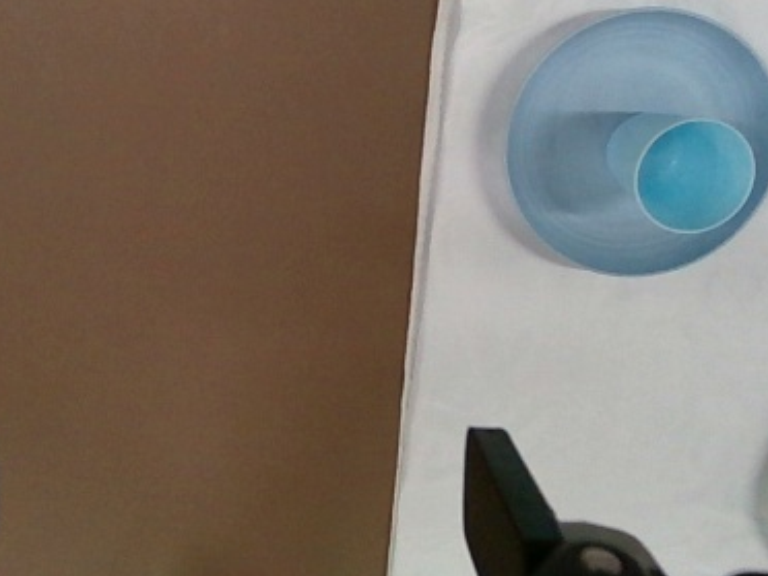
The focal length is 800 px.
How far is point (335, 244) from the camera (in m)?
0.635
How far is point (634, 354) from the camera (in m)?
0.638
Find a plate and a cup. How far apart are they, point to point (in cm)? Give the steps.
Plate: pixel (572, 133), depth ≈ 59.8 cm
Cup: pixel (692, 174), depth ≈ 56.8 cm
Difference in the image plane ≈ 8.1 cm
Depth difference = 59.8 - 56.8 = 3.0 cm
Total distance = √(difference in the image plane² + depth difference²) = √(8.1² + 3.0²) = 8.6 cm
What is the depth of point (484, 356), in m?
0.646
